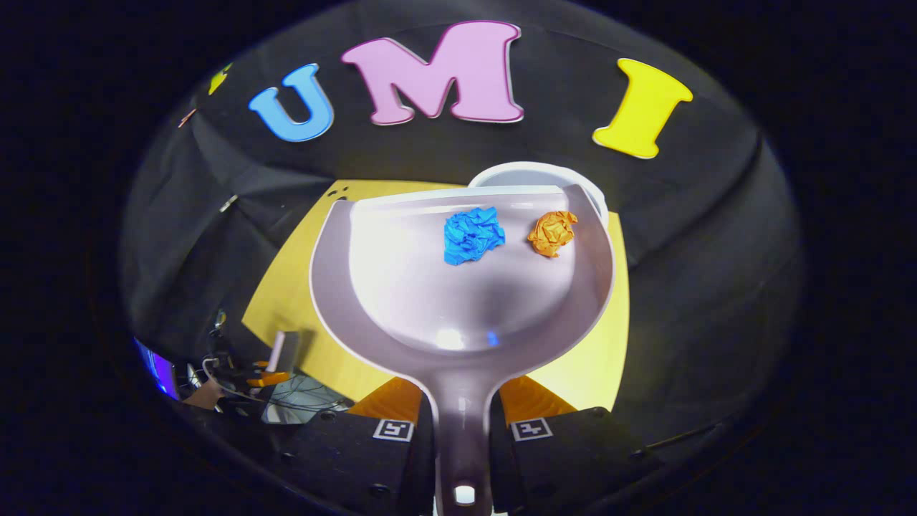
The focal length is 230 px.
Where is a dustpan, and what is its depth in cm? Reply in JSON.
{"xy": [458, 287], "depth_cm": 16.2}
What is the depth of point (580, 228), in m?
0.16
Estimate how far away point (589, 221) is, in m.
0.15
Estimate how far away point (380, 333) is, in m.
0.15
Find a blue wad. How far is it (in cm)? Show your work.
Pixel: (473, 235)
Endpoints: (444, 242), (500, 227)
Apparent size = sqrt((500 - 444)^2 + (242 - 227)^2) = 58 px
True size: about 4.4 cm
Depth = focal length * true size / apparent size = 230 * 4.4 / 58 = 17.4 cm
